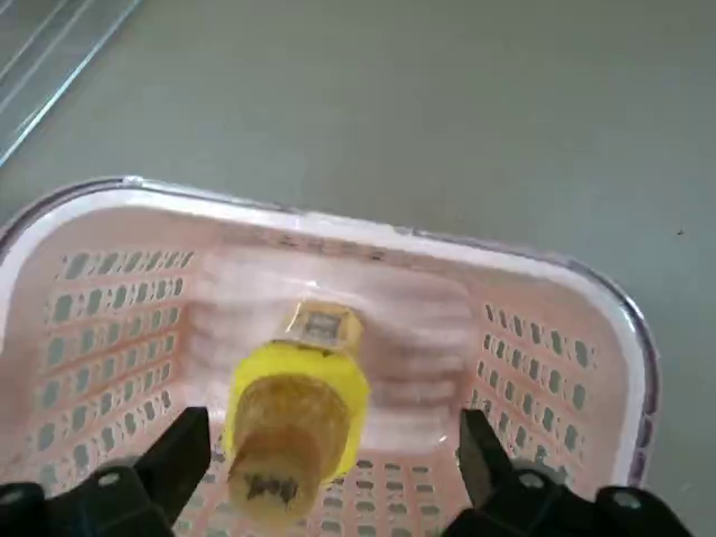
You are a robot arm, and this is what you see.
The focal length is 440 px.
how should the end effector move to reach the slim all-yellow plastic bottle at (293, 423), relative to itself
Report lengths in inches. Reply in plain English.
Should be 0.6in left, 0.1in down and 0.1in back.
